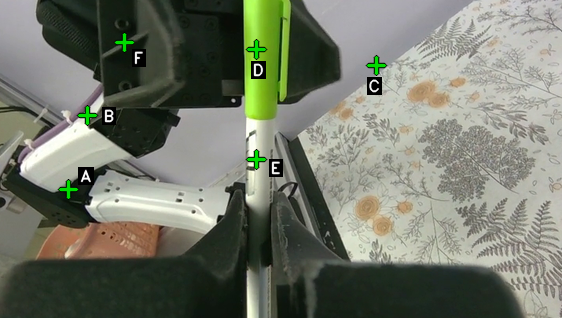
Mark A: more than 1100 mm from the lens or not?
No

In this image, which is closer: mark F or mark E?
Mark E

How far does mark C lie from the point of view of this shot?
711 mm

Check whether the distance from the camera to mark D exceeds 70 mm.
Yes

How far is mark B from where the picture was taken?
332 mm

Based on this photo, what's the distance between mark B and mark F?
217 mm

